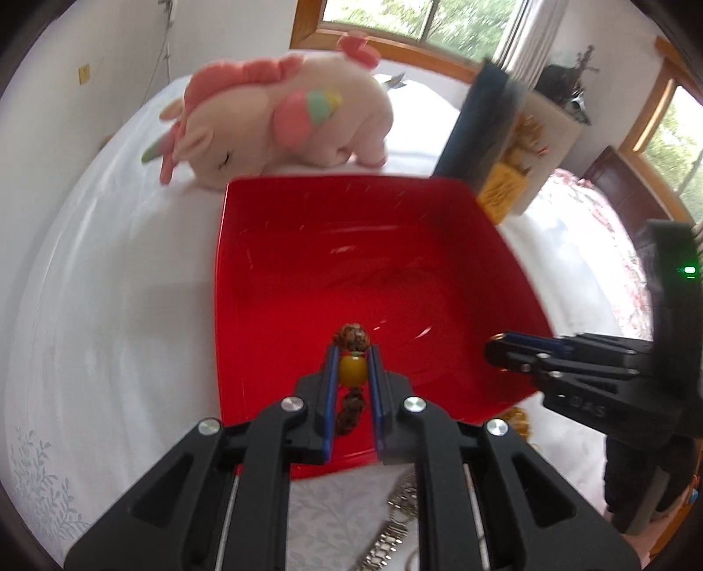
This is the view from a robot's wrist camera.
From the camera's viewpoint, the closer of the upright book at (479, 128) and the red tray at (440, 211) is the upright book.
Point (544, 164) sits 295 millimetres from the camera.
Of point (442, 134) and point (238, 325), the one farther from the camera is point (442, 134).
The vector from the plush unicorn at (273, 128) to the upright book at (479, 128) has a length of 221 millimetres.
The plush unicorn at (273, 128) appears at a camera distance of 228 millimetres.
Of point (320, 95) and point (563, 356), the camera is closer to point (563, 356).
